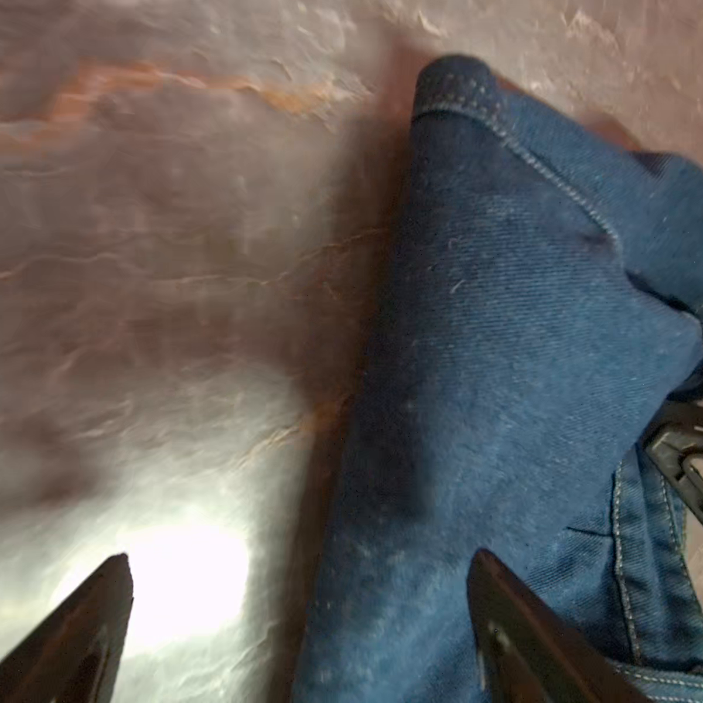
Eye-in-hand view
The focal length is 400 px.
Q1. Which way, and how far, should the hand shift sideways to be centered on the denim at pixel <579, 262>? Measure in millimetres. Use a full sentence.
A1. Seen from the wrist camera, the denim at pixel <579, 262> is offset from the fingertips by 89 mm right.

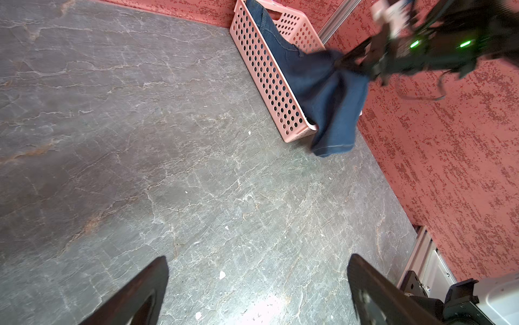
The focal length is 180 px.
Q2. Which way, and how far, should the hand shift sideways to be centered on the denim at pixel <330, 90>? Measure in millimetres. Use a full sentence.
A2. Seen from the wrist camera, the denim at pixel <330, 90> is offset from the fingertips by 161 mm right.

